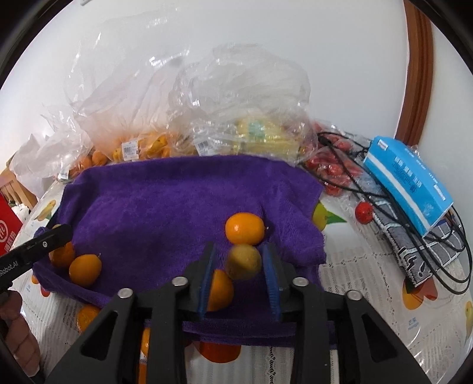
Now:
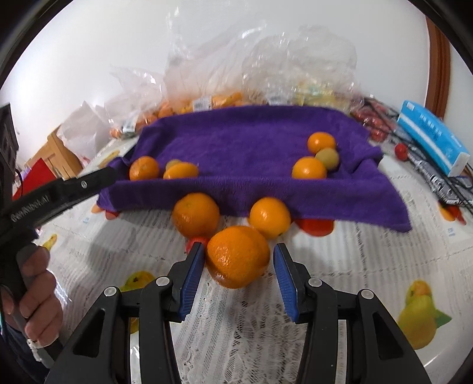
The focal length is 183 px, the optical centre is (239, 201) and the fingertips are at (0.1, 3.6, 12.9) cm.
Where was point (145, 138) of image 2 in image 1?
[67, 200]
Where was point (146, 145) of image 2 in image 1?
[68, 210]
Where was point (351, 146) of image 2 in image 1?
[283, 235]
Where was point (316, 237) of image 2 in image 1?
[216, 363]
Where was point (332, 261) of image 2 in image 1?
out of view
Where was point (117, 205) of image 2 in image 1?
[44, 286]
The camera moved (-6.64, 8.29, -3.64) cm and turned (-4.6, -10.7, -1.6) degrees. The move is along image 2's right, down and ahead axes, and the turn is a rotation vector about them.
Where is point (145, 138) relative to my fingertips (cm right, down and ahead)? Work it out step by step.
In image 1: (67, 200)
Lens distortion: too large to triangulate
Depth by eye ≈ 27.1 cm
Right of the camera ≈ -16.1 cm
Down from the camera ≈ -10.8 cm
Offset = (right, down, depth) - fingertips = (-16.1, -10.8, 27.1) - (0.1, 3.6, 12.9) = (-16.2, -14.4, 14.2) cm
Would the fingertips close on that exact spot? no
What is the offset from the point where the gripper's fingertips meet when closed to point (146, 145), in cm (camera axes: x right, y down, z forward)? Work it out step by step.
In image 1: (68, 210)
Lens distortion: too large to triangulate
Depth by eye ≈ 26.5 cm
Right of the camera ≈ -15.4 cm
Down from the camera ≈ -9.2 cm
Offset = (right, down, depth) - fingertips = (-15.4, -9.2, 26.5) - (0.1, 3.6, 12.9) = (-15.5, -12.8, 13.6) cm
Would the fingertips close on that exact spot? no
